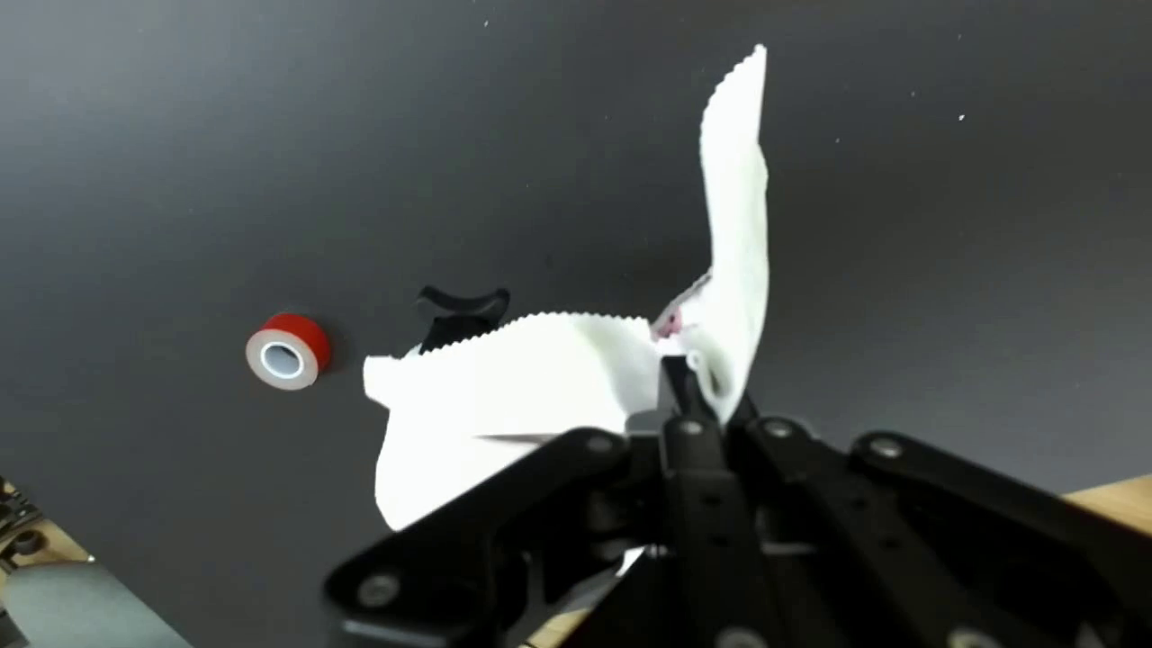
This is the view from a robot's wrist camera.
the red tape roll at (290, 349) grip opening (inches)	2.3
